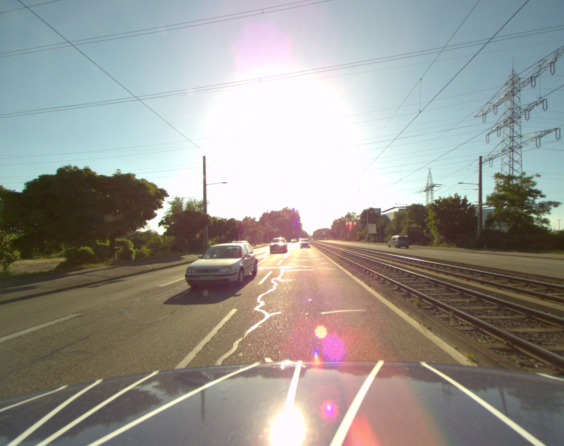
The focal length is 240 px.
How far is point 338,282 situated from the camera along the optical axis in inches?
333

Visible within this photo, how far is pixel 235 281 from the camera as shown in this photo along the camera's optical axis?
25.3ft

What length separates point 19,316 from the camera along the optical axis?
6.16 metres

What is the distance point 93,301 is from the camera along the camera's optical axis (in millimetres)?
7406

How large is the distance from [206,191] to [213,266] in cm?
2379

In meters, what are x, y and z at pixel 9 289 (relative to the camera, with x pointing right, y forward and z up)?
(-9.28, 8.87, -2.34)

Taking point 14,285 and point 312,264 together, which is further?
point 312,264

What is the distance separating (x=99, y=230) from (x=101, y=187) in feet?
8.90

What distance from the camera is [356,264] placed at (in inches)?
588

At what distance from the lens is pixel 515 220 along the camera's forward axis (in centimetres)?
2418

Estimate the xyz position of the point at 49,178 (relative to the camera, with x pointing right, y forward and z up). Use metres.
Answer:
(-11.33, 13.02, 2.10)

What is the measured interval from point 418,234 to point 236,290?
4668 centimetres

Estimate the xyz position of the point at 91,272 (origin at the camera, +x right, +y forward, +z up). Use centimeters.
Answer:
(-947, 1271, -254)

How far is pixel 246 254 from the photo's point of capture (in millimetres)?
9573

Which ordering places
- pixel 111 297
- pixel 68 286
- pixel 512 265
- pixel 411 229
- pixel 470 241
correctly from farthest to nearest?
1. pixel 411 229
2. pixel 470 241
3. pixel 512 265
4. pixel 68 286
5. pixel 111 297

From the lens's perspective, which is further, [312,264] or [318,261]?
[318,261]

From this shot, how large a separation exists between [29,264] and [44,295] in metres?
101

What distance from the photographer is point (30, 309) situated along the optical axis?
22.5ft

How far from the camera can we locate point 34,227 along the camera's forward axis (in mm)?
13088

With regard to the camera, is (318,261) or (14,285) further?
(318,261)

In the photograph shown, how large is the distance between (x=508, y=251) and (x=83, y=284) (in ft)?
109

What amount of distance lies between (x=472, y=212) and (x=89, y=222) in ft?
137

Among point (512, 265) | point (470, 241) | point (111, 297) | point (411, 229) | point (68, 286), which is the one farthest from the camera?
point (411, 229)
